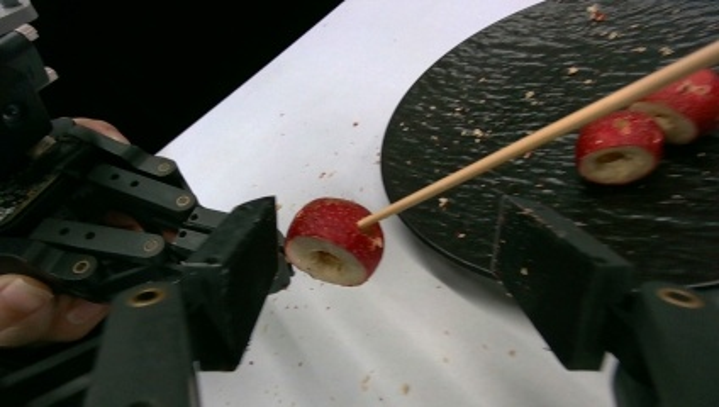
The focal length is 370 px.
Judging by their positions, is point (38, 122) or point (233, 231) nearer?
point (233, 231)

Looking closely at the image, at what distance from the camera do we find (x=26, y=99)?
0.134m

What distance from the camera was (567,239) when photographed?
72mm

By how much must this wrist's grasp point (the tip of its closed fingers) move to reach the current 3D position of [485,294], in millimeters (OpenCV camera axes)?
(47, 33, 48)

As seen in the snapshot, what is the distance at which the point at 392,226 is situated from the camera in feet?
0.693

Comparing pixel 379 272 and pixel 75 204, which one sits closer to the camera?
pixel 75 204

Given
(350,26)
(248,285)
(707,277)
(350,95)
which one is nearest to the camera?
(248,285)

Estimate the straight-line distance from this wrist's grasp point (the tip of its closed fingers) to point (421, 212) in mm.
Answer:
71

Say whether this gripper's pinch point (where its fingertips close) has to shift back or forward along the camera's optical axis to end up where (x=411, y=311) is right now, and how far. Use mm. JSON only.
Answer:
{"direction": "forward", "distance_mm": 60}

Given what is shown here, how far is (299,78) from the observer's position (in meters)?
0.412

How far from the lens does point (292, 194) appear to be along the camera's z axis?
27.8 centimetres

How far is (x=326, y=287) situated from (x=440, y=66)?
16.5 centimetres

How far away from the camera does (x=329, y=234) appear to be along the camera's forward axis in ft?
0.328

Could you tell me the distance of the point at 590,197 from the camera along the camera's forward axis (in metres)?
0.154

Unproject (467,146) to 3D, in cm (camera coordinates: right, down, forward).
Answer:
(6.1, -3.2, 20.7)

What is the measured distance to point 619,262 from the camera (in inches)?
2.54

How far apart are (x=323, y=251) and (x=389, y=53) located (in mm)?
293

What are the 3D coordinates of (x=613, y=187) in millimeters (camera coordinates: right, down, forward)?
(106, -7, 153)

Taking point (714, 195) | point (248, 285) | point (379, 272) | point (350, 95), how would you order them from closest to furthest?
point (248, 285), point (714, 195), point (379, 272), point (350, 95)

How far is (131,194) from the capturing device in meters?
0.146

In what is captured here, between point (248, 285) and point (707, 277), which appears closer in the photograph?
point (248, 285)

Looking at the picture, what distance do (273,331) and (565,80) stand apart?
0.214 meters

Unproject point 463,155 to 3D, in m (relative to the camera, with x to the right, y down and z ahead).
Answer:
(0.058, -0.027, 0.204)

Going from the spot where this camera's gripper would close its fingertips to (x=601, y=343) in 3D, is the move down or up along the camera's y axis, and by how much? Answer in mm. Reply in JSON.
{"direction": "down", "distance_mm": 20}

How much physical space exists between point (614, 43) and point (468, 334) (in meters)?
0.179

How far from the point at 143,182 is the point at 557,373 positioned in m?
0.174

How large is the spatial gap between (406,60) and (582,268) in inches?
11.61
